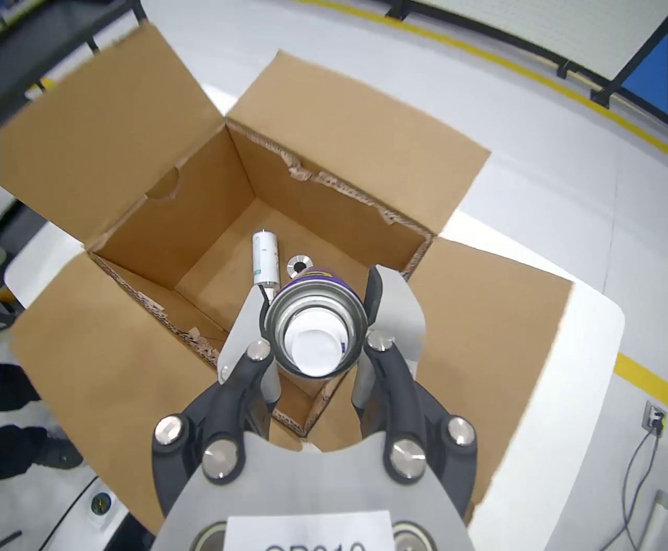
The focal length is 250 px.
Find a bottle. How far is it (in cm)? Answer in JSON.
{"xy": [265, 256], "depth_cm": 37.7}
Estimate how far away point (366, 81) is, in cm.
146.1
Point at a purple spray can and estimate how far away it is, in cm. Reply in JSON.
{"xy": [315, 319], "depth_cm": 9.0}
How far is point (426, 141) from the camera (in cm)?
27.8
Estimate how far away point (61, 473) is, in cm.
67.5
